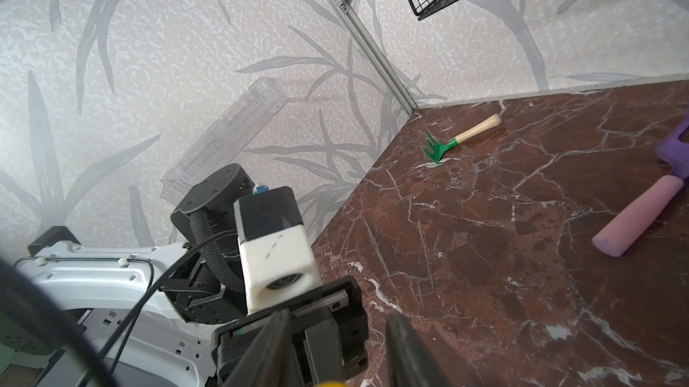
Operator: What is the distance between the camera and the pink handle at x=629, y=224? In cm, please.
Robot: ~27.3 cm.
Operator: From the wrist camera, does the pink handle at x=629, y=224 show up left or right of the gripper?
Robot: Right.
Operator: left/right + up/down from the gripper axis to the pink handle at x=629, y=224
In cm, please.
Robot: Right: 31.4 cm, then down: 7.7 cm.
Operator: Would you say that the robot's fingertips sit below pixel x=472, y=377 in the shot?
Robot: No.
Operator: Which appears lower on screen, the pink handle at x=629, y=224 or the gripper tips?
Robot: The gripper tips.
